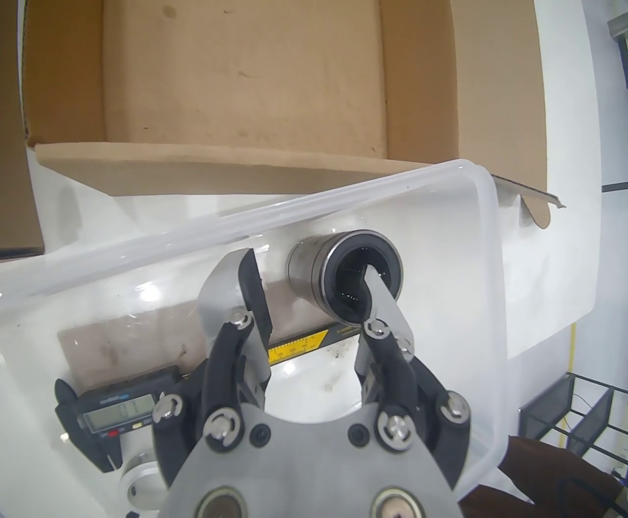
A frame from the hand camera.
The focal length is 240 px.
the linear bearing at <309, 275> further than 20 cm from cam
True or false?
=> False.
the point at <308, 272> further than 5.8 cm from cam
True or false?
=> True.
the point at <171, 156> further than 21 cm from cam
True or false?
=> False.
the digital caliper at <110, 407> further than 30 cm from cam
True or false?
=> False.
the point at <163, 392> further than 6 cm from cam
True or false?
=> True.
the point at <184, 241> further than 16 cm from cam
True or false?
=> False.
Depth reading at the point at <119, 359> in cm? Round it. Tell me briefly.
=> I'd say 15 cm.
Tell me the distance from the viewpoint to the point at <492, 290>. (Unit: cm) Round it. Tell me briefly.
=> Around 13 cm.
